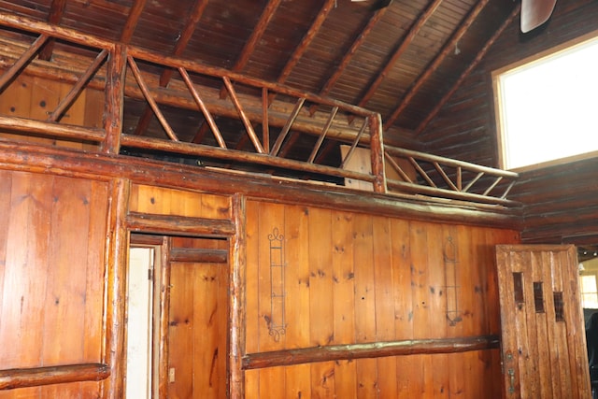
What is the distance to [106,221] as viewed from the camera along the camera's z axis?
4098 mm

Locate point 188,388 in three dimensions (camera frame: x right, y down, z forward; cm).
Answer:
(-117, 200, 576)

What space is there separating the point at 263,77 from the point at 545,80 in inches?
161

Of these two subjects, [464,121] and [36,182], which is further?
[464,121]

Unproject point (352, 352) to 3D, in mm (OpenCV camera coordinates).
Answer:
(526, 1501, 5332)

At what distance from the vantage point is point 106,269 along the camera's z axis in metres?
4.01

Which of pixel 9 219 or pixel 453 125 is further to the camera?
pixel 453 125

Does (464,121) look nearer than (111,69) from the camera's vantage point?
No

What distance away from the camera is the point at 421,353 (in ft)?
19.6

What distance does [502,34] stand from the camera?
334 inches

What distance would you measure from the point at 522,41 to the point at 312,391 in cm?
615

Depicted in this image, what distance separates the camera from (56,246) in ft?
12.7

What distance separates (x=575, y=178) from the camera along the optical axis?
731 cm

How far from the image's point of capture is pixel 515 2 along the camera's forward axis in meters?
8.13

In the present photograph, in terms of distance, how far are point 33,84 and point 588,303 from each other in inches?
426

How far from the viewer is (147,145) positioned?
4441 mm

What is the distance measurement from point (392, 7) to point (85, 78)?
4282mm

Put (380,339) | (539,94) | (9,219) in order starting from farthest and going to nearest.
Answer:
(539,94), (380,339), (9,219)

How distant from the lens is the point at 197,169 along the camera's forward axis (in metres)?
4.61

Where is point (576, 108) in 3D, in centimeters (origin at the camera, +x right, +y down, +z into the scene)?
(373, -122, 733)

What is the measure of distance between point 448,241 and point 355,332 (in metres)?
1.88

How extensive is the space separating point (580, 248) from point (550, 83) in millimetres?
2513

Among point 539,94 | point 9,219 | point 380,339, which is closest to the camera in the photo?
point 9,219
